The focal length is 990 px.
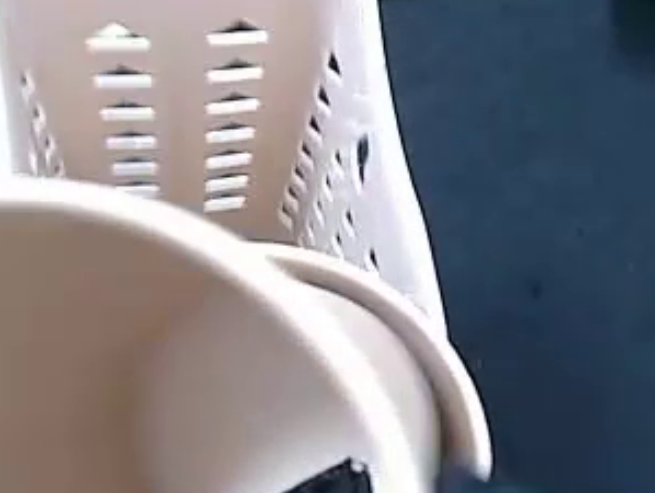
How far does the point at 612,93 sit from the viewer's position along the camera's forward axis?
0.361m

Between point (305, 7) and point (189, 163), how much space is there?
2.57 inches

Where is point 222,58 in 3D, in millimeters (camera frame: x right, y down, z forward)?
(-24, -43, 239)

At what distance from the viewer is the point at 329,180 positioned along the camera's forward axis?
0.839 ft

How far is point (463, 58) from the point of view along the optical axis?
1.164 feet

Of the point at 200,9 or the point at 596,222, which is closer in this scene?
the point at 200,9

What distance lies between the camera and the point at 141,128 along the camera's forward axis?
10.08 inches

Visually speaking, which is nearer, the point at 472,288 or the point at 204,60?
the point at 204,60

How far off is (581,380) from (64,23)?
0.204 metres

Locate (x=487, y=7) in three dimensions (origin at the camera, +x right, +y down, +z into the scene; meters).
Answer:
(0.058, -0.086, 0.361)

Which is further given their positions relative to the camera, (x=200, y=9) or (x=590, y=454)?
(x=590, y=454)

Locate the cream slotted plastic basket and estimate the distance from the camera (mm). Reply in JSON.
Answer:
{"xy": [176, 25], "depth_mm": 227}

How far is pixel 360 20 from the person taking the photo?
0.688 ft

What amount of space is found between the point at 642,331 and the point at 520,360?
0.048 meters

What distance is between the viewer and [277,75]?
0.246 m

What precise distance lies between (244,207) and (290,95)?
56 millimetres

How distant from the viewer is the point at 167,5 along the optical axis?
0.221 m

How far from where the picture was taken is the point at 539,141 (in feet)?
1.157

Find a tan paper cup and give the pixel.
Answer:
(14, 432)
